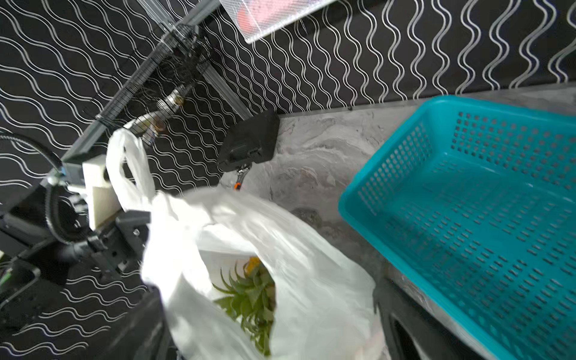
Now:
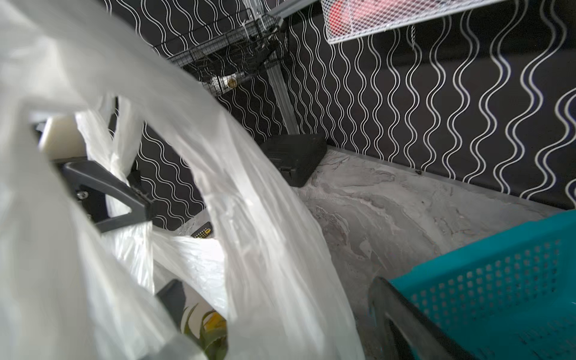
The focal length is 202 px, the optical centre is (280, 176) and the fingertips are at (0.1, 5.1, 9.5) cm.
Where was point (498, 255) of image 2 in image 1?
[393, 147]
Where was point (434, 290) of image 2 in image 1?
[367, 185]
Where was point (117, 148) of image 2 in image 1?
[143, 191]
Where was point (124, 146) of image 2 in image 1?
[146, 187]
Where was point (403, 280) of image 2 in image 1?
[349, 187]
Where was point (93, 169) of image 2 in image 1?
[133, 214]
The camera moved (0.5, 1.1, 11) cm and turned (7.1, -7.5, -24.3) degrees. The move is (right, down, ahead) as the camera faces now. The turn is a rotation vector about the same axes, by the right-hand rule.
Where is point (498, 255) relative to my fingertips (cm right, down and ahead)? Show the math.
Match in image 1: (393, 147)
Lens distortion: small
Corrected for the turn = (393, 147) rotated by (-7.1, 7.5, 24.3) degrees = (427, 229)
Shift in x = 427 − 498 = -71 px
Pixels from centre = 427 − 280 = 147 px
Depth = (focal length × move right − pixels from centre × move ahead) / shift = (202 × 0.5 − 147 × 11) / (-71) = (101 − 1617) / (-71) = -1516 / (-71) = 21.4 cm
Right of the camera ≈ 23.3 cm
Down from the camera ≈ 7.8 cm
Offset = (right, down, depth) − fingertips = (23.3, 7.8, 21.4) − (0.1, 5.1, 9.5) = (23.2, 2.7, 11.9) cm
Between the fingers? no
